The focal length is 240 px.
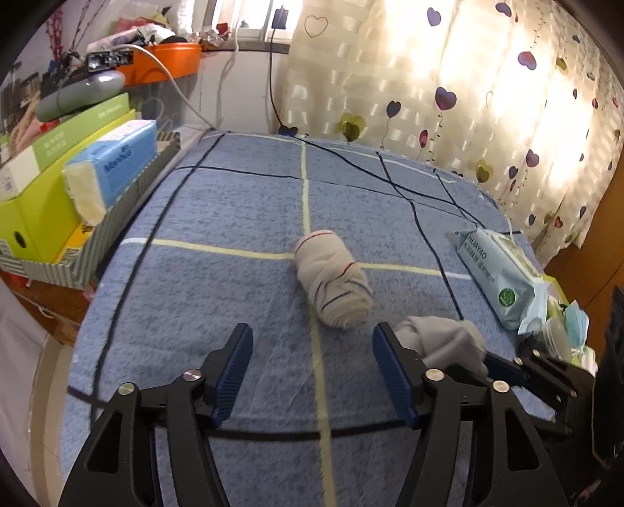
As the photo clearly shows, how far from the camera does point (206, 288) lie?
0.602 ft

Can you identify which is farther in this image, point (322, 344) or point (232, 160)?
point (232, 160)

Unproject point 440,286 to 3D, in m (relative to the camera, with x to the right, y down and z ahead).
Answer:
(0.149, 0.025, 0.249)

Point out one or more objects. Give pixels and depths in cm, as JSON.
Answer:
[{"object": "striped tray", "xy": [116, 224], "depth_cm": 19.5}]

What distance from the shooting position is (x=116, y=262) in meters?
0.172

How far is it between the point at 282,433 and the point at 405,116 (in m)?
0.605

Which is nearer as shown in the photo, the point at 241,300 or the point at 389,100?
the point at 241,300

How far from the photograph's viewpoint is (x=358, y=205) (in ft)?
1.047

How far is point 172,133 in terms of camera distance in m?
0.332

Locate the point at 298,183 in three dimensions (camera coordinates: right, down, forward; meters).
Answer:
(-0.017, -0.114, 0.322)

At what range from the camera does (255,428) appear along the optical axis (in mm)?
124

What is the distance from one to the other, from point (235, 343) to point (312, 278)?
8.4cm

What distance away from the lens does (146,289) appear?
0.538ft

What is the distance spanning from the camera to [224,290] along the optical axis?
0.188 metres

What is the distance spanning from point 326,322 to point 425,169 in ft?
1.666

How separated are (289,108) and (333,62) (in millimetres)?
143

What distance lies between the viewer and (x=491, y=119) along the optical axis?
0.430 metres

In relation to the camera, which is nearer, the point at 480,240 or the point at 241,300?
the point at 241,300
